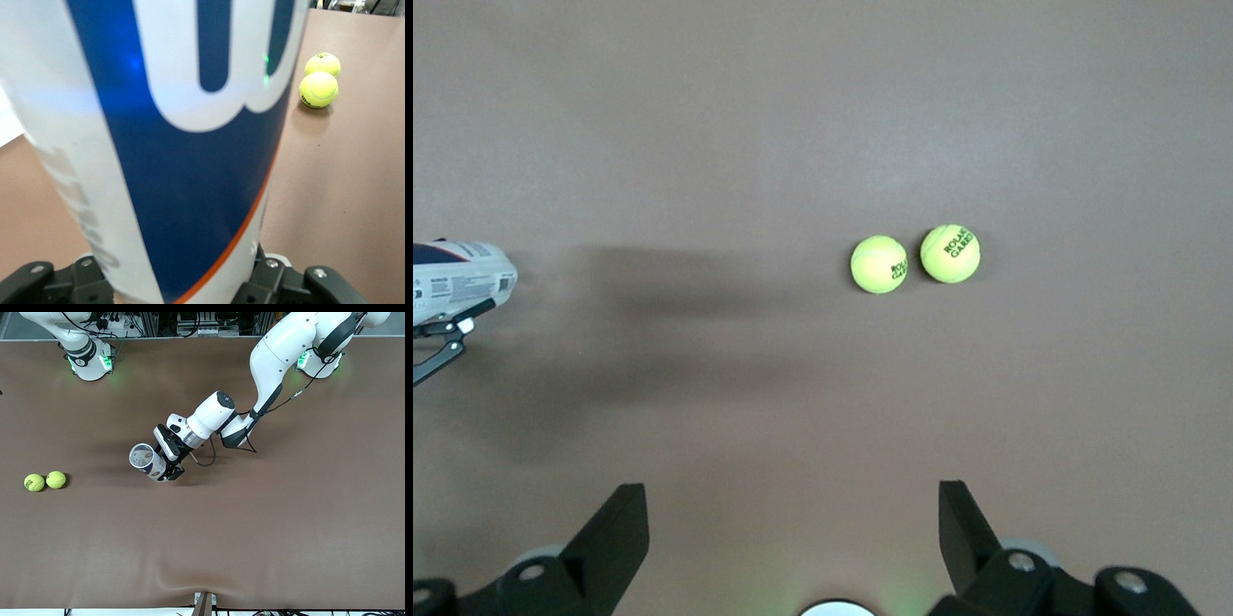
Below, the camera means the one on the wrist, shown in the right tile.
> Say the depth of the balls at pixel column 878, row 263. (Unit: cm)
56.9 centimetres
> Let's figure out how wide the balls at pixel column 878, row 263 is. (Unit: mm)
67 millimetres
